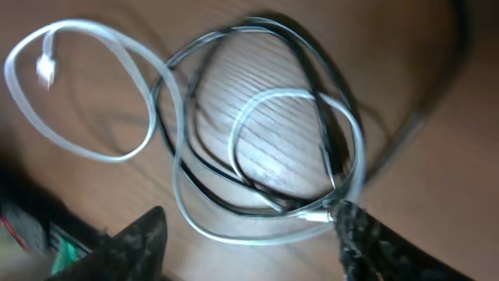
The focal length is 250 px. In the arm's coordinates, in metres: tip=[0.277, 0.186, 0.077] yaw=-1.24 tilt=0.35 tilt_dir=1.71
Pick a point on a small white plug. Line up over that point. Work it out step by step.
Small white plug: pixel (45, 69)
Going straight down, the gripper lands at: (291, 146)
Offset right in the picture ≈ -0.235 m
Offset up in the picture ≈ 0.044 m
Picture right, in the arm's axes = (cos(yaw), sin(yaw)) = (cos(-1.24), sin(-1.24)) = (0.325, -0.946)
Picture up, in the arm's axes = (-sin(yaw), cos(yaw)) = (0.946, 0.325)
Move = offset right × picture right + offset up × picture up = -0.235 × (0.325, -0.946) + 0.044 × (0.946, 0.325) = (-0.035, 0.237) m
New position = tip + move = (0.277, 0.186) + (-0.035, 0.237) = (0.242, 0.423) m
Distance to move = √((-0.035)² + 0.237²) = 0.240 m
Lined up already (within 0.02 m)? 0.240 ≥ 0.02, so no
